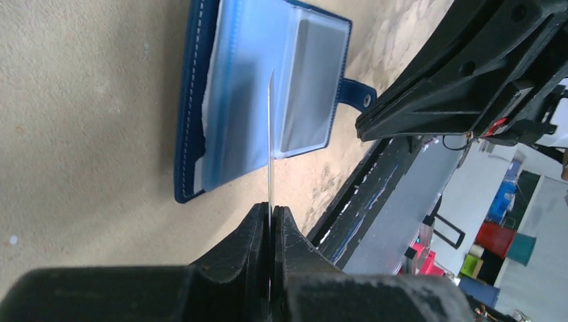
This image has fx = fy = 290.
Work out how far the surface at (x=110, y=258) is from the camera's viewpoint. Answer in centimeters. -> 14.4 centimeters
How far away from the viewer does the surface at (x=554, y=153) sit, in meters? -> 0.358 meters
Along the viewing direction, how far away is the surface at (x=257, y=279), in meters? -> 0.084 meters
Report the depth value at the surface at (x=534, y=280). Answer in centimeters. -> 245.9 centimeters
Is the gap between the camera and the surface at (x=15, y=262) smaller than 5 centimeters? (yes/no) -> No
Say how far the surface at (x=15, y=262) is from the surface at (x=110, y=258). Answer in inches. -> 1.4 inches
